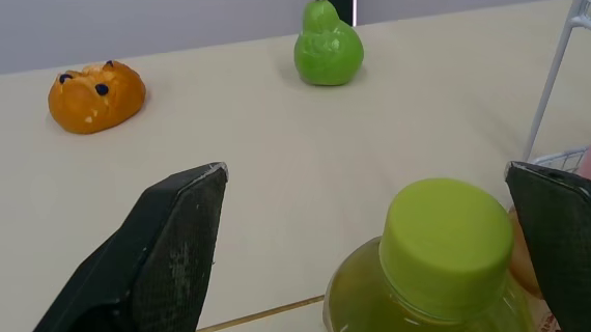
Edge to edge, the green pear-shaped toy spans 3 in.
